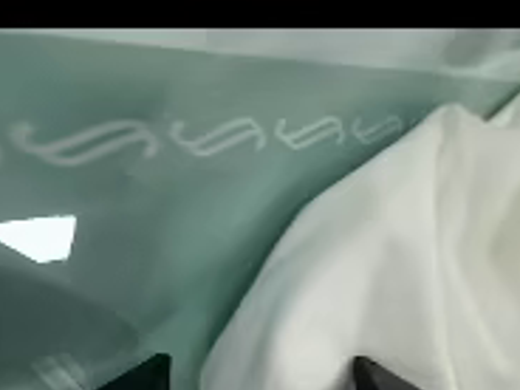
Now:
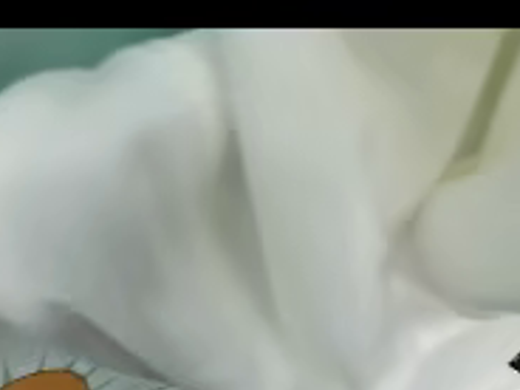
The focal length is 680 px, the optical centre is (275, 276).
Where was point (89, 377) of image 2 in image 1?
out of view
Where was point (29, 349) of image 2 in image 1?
out of view
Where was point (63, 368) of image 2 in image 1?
out of view
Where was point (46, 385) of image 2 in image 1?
out of view
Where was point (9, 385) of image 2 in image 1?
out of view
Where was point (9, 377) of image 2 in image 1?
out of view
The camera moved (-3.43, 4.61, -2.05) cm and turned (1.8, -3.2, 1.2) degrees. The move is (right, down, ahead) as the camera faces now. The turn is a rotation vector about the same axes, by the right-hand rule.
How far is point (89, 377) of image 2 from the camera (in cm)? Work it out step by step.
Same point in image 1: out of view, so can't triangulate
Depth by eye ≈ 17.4 cm
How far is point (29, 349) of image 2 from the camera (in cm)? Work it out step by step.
Same point in image 1: out of view, so can't triangulate
Depth by eye ≈ 15.4 cm
